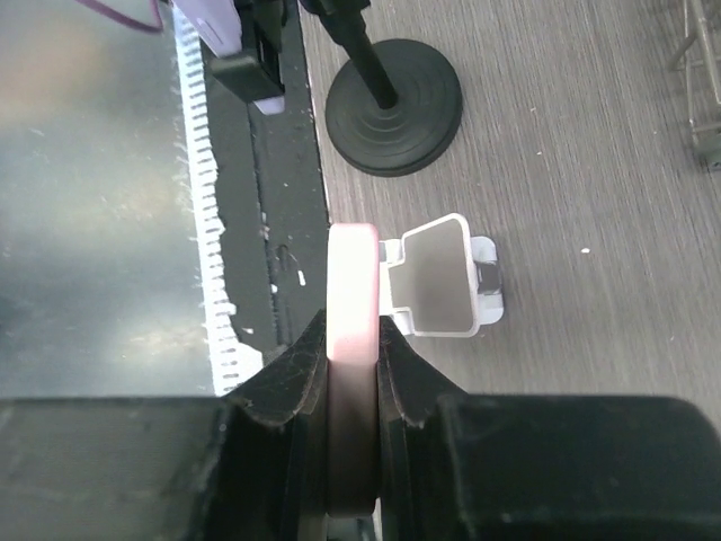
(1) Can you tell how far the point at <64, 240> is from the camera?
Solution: 17.5 inches
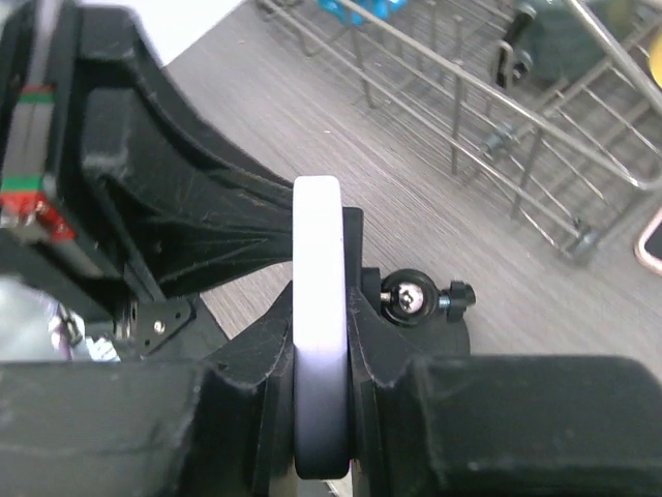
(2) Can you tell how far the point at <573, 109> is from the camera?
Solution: 14.9 inches
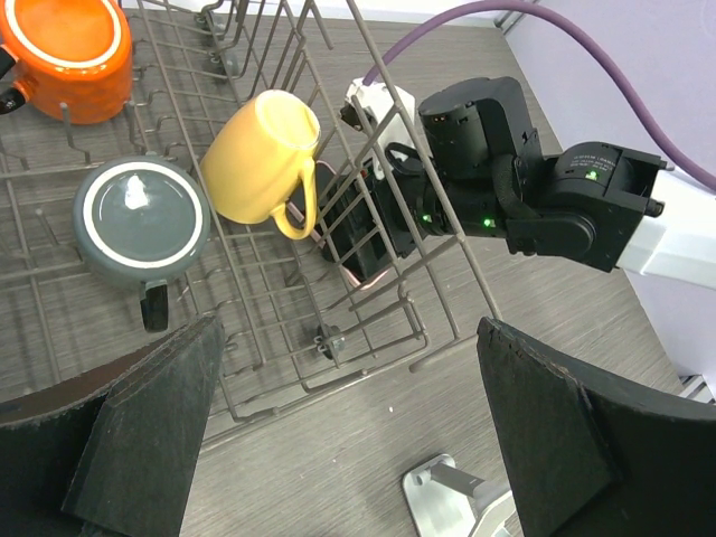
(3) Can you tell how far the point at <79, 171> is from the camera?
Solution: 15.6 inches
